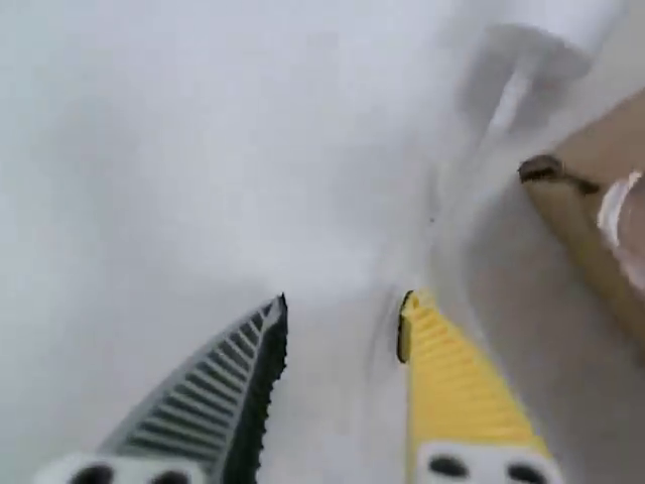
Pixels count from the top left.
> Give the depth of the spot at 33,445 relative to the camera.
About 155mm
> Looking at this photo, what's the depth of the spot at 426,51?
About 116mm
> what is distance of the spot at 460,303 to the camera
About 122mm
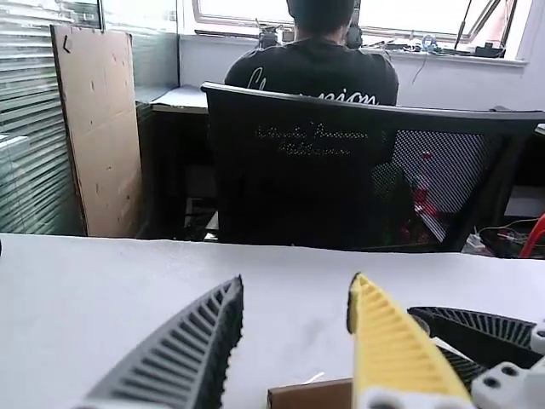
> Give the depth of the spot at 12,286 relative to the camera.
About 421mm
> Looking at this photo, what's the depth of the spot at 260,158?
About 594mm
> what is distance of the spot at 198,15 to the camera
About 2010mm
